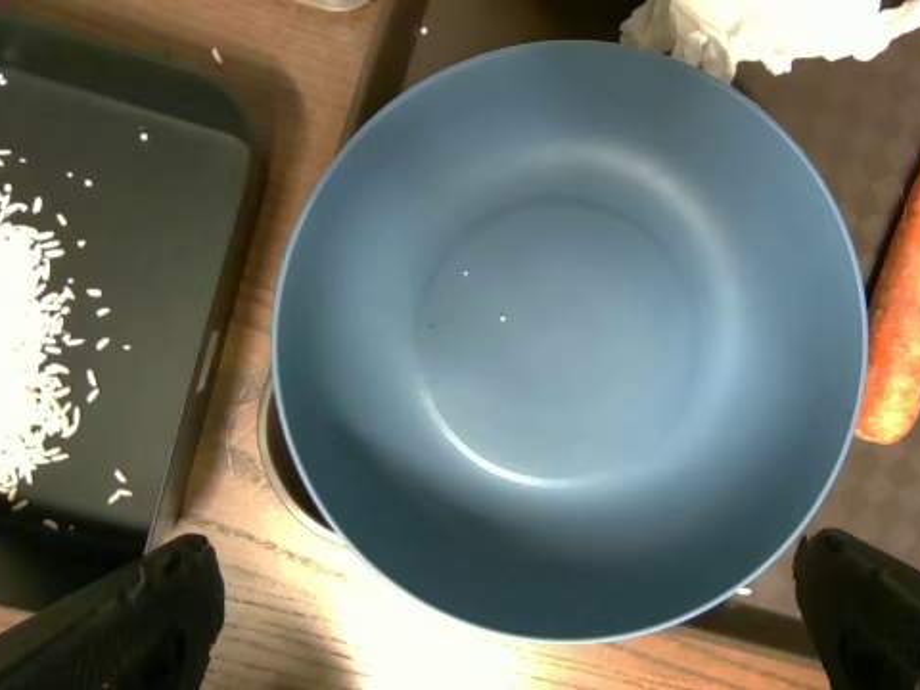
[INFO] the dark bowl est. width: 19.8 centimeters
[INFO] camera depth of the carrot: 24.4 centimeters
